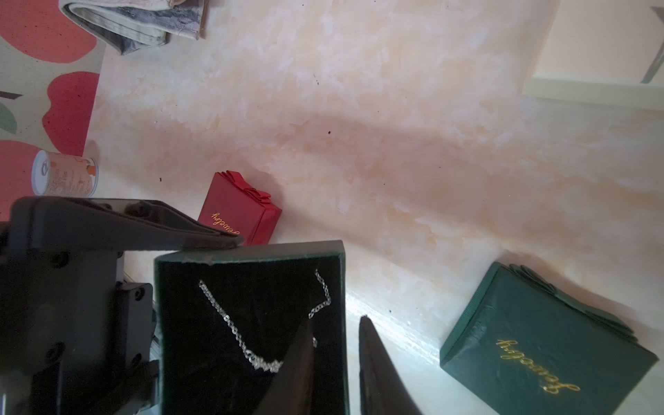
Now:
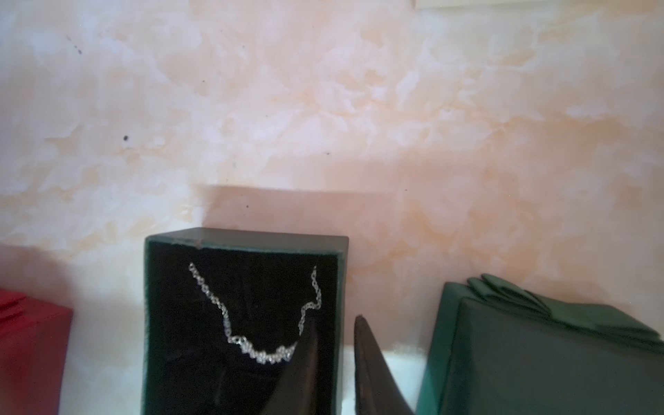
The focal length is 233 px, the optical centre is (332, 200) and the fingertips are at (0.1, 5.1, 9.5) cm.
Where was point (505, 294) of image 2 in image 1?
[530, 275]
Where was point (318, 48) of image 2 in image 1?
[450, 105]
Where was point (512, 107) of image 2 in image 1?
[575, 168]
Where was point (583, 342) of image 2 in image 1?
[574, 316]
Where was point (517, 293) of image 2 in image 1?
[540, 279]
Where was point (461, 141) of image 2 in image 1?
[530, 181]
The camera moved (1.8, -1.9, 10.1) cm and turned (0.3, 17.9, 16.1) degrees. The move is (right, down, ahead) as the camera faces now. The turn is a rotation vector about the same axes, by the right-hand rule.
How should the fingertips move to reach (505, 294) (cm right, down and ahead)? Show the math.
Same point in image 1: (530, 275)
Lens distortion: small
Without the rotation = (530, 275) rotated by (-0.3, -17.9, -16.1) degrees = (439, 224)
Disparity in y = 224 - 294 = -70 px
Pixels from centre = 224 - 200 = 24 px
Depth = (focal length * move down - pixels from centre * move ahead) / disparity = (233 * (-1.9) - 24 * 10.1) / (-70) = (-442.7 - 242.4) / (-70) = -685.1 / (-70) = 9.8 cm
Right of the camera ~ 7.3 cm
Down from the camera ~ 3.7 cm
From the fingertips = (right, down, depth) - fingertips = (7.3, 3.7, 9.8) - (0.1, 5.1, 9.5) = (7.2, -1.4, 0.3) cm
Between the fingers? no
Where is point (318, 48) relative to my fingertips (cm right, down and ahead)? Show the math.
Same point in image 1: (450, 105)
Lens distortion: small
Without the rotation = (450, 105) rotated by (-0.3, -17.9, -16.1) degrees = (342, 97)
Disparity in y = 97 - 48 = 49 px
Pixels from centre = 97 - 200 = -103 px
Depth = (focal length * move down - pixels from centre * move ahead) / disparity = (233 * (-1.9) - (-103) * 10.1) / 49 = (-442.7 - (-1040.3)) / 49 = 597.6 / 49 = 12.2 cm
Right of the camera ~ -0.8 cm
Down from the camera ~ -7.5 cm
From the fingertips = (right, down, depth) - fingertips = (-0.8, -7.5, 12.2) - (0.1, 5.1, 9.5) = (-0.9, -12.6, 2.7) cm
Between the fingers? no
